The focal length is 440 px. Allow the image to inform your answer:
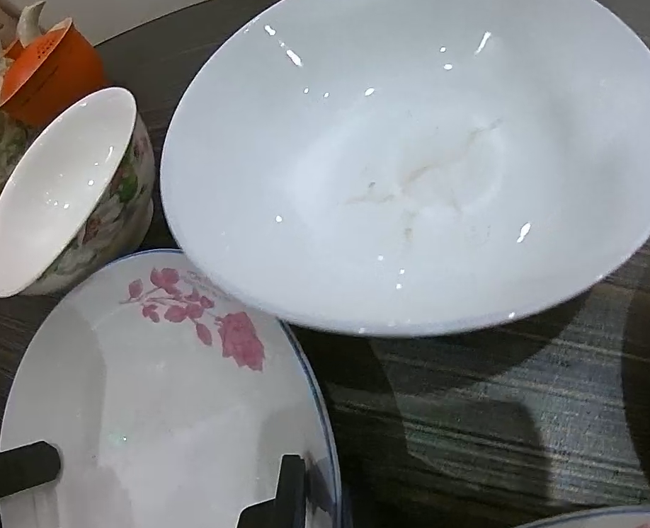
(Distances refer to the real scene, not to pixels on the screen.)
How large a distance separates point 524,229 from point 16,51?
34.1 centimetres

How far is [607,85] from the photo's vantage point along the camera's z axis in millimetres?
100

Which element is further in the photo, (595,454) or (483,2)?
(483,2)

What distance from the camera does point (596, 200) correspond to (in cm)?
9.5

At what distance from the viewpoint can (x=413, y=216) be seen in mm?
143

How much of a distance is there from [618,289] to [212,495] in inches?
6.19

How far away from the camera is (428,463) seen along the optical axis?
0.122 m

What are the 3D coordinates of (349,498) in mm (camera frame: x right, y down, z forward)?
(6, 53, 90)

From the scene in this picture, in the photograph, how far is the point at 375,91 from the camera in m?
0.159

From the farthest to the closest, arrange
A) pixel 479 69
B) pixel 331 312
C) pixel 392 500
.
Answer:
pixel 479 69 > pixel 392 500 > pixel 331 312

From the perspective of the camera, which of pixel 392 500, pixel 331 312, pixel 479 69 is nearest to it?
pixel 331 312

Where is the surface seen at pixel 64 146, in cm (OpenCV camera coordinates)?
(-13.8, -7.1, 20.2)

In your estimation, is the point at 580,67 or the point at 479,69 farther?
the point at 479,69

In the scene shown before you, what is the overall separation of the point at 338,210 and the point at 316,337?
0.045 m

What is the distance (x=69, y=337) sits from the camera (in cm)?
16.7

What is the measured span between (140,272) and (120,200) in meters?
0.030

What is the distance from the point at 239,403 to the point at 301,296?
0.196ft

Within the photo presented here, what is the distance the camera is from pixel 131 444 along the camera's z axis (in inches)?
5.99

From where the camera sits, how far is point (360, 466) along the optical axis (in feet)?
0.422

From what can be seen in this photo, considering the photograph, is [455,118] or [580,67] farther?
[455,118]

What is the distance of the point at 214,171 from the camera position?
0.134 m

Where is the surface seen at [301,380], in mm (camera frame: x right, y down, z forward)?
(-7, 33, 121)

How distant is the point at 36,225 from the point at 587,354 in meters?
0.258
